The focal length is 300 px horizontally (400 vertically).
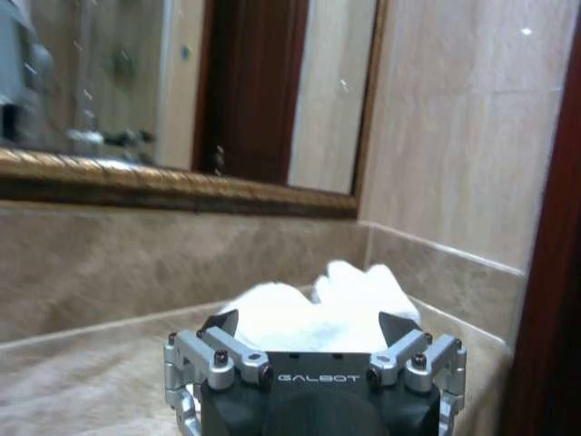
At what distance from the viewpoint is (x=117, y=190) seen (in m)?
0.389

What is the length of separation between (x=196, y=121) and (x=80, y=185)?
4.314 feet

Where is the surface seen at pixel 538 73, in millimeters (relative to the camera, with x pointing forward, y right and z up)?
(630, 520, 236)

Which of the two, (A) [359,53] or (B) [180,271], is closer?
(B) [180,271]

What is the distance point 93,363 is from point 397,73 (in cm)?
85.0

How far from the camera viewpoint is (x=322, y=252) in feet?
2.365

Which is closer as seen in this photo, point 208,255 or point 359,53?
point 208,255

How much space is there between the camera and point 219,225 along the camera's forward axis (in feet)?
1.686

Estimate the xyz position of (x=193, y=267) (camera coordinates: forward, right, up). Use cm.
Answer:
(49.3, -16.7, -5.8)

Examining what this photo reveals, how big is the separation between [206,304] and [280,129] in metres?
0.887

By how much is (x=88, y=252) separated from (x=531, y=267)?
78.8cm

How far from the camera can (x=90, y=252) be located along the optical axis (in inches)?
15.20

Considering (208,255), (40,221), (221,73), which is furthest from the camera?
(221,73)

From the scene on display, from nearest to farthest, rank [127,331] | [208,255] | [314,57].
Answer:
[127,331]
[208,255]
[314,57]

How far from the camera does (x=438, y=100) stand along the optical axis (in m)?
0.765

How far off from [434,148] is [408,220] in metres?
0.153

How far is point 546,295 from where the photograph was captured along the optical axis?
0.591m

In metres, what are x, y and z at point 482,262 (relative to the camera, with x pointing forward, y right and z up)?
(0.670, 0.427, -0.071)

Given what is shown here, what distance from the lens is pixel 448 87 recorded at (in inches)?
29.53

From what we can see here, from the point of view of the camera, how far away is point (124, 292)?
1.390ft

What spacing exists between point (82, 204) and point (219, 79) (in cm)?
138.0

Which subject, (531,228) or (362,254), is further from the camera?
(362,254)

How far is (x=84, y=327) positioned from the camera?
397mm
